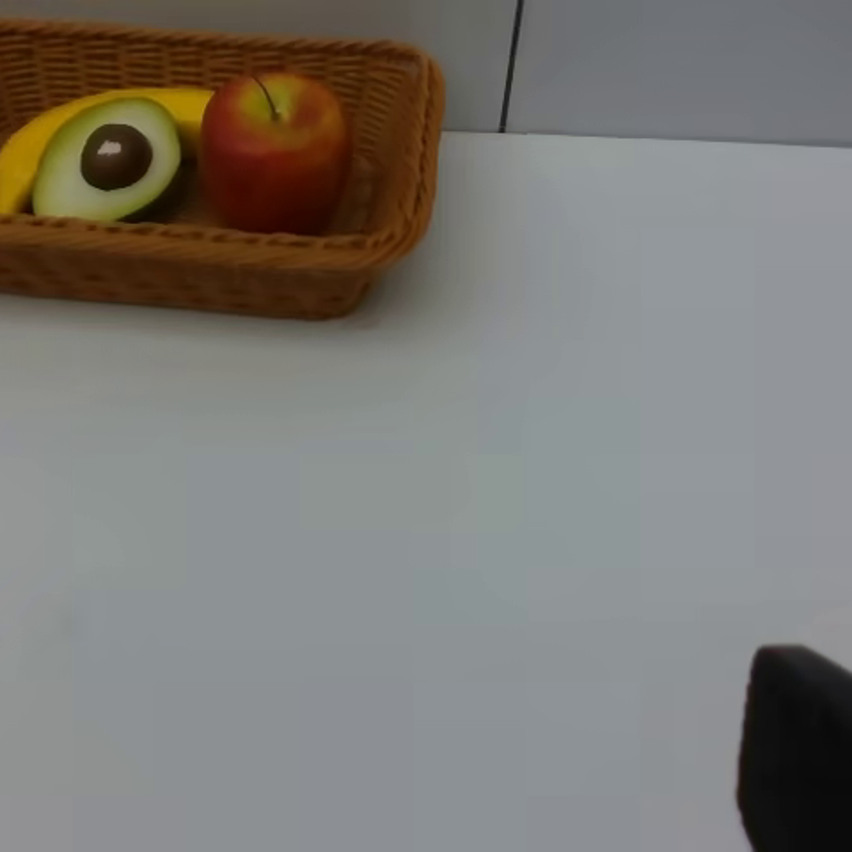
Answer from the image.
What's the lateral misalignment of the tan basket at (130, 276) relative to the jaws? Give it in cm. 7.6 centimeters left
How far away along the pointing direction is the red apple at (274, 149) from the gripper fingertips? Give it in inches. approximately 17.6 inches
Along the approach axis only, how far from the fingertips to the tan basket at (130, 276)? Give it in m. approximately 0.431 meters
